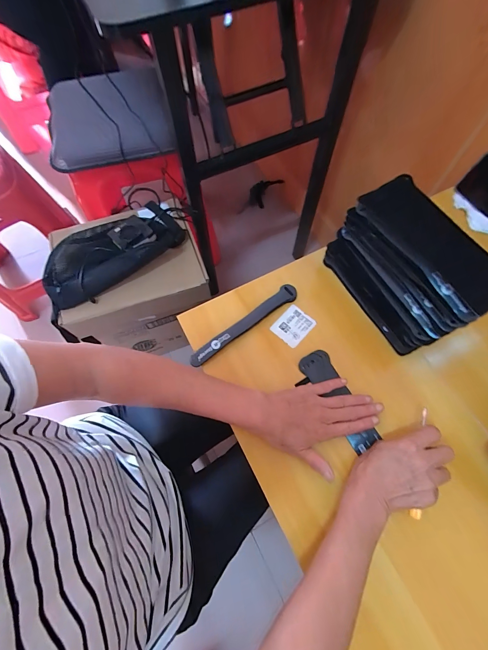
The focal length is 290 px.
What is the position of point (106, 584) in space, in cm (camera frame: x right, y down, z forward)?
(-10.7, 20.2, 22.5)

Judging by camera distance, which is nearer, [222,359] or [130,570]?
[130,570]

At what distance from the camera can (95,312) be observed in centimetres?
62.2

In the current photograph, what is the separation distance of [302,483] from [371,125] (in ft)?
2.897

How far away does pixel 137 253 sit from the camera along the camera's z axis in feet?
1.990

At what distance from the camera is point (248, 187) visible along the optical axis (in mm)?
1196

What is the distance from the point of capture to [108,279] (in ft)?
2.005

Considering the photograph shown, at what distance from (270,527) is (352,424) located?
0.577m

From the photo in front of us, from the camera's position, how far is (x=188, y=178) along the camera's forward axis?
78.2 centimetres

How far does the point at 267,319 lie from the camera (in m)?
0.454

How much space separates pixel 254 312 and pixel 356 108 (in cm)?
66.9

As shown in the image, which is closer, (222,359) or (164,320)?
(222,359)

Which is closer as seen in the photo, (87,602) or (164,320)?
(87,602)

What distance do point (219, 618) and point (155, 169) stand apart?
114.1 centimetres

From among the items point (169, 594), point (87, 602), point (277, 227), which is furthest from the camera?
point (277, 227)

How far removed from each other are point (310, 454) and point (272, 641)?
0.548ft

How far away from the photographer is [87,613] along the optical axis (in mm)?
196

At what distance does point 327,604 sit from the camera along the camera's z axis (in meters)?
0.260

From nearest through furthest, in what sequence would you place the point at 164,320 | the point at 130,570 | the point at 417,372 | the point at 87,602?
the point at 87,602 → the point at 130,570 → the point at 417,372 → the point at 164,320

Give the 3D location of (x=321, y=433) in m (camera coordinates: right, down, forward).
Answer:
(0.099, 0.139, 0.368)

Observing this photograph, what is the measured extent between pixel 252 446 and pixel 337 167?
0.885m

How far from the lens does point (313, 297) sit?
50.7cm

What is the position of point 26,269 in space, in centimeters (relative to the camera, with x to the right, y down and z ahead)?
(-91.7, -23.5, 121.6)
